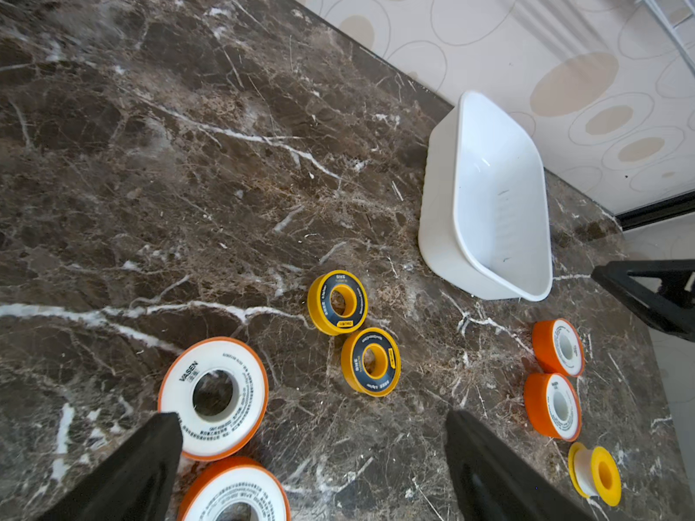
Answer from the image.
Operator: Give the along-axis distance from the fingertip plane to the orange sealing tape spool at (550, 397). In cm, please. A rough figure will do.
Robot: It's 18 centimeters.
Operator: From the tips of the fingers, how far forward along the approach axis is the white storage box at (483, 229) in cm? A rough figure will do.
Robot: 34 centimeters along the approach axis.
Operator: Checking: how far is the plain yellow plastic tape spool at (338, 281) from my camera right now in cm? A rough figure will do.
Robot: 27 centimeters from the camera.
Operator: Which way is the orange sealing tape spool at (550, 397), left or right of the gripper jaws?
Robot: Right, no doubt.
